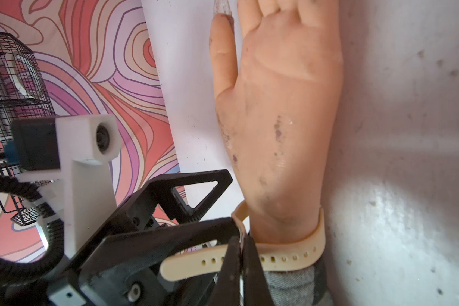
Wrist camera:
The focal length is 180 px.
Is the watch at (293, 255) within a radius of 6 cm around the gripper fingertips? yes
